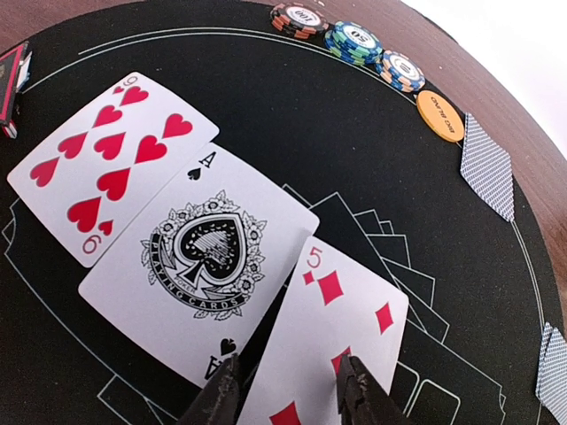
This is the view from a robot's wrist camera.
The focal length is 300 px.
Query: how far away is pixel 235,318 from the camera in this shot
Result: 10.4 centimeters.
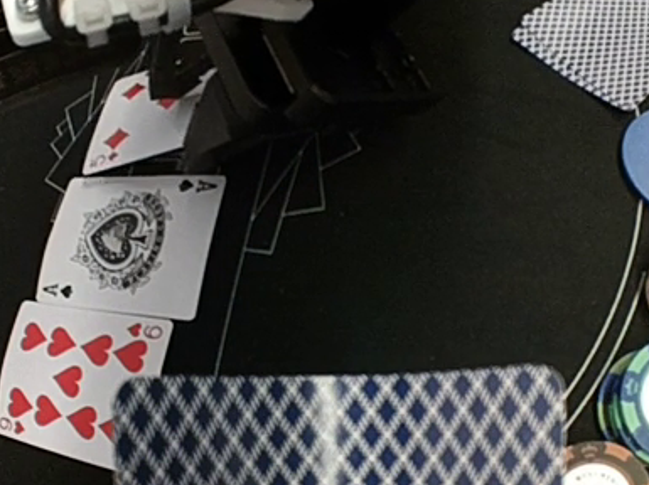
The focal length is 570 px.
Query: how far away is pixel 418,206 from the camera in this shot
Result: 20.6 centimeters.
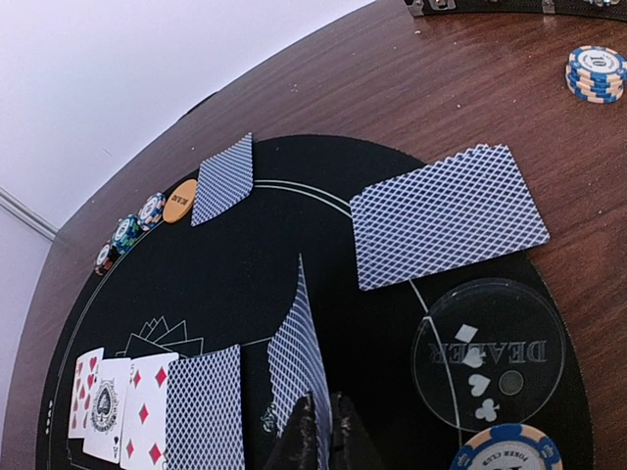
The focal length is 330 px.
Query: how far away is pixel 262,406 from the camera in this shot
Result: 14.8 centimeters.
